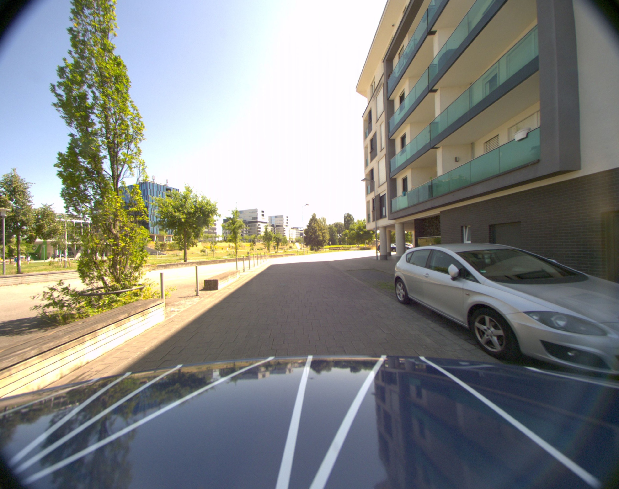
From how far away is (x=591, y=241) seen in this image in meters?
5.40

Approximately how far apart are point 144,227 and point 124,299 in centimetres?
178

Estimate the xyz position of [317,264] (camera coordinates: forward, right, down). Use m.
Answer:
(18.07, 0.57, 1.50)

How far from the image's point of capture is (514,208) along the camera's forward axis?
7268 millimetres

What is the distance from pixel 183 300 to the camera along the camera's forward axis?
7.05m

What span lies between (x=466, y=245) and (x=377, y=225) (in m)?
10.5

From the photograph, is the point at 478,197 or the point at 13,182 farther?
the point at 13,182

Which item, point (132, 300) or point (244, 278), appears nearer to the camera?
point (132, 300)

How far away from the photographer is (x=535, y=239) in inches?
262

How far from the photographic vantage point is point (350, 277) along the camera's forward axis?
1056 centimetres

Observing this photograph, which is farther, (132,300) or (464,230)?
(464,230)

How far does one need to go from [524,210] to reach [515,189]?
714mm

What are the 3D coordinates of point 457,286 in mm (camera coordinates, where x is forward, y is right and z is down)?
(3379, 2280, 610)

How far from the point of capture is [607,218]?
5.15 meters

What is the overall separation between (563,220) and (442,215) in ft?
16.6

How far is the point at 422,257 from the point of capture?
468 centimetres

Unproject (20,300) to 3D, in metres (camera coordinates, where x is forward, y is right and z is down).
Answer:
(7.46, -9.97, 1.83)

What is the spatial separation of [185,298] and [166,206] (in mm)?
15521

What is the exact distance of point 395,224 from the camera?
53.6 feet

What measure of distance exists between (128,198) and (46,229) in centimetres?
2001

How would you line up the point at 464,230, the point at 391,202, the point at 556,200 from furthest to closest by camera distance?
the point at 391,202 → the point at 464,230 → the point at 556,200

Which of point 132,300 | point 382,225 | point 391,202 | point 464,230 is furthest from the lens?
point 382,225

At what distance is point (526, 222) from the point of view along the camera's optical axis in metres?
6.91
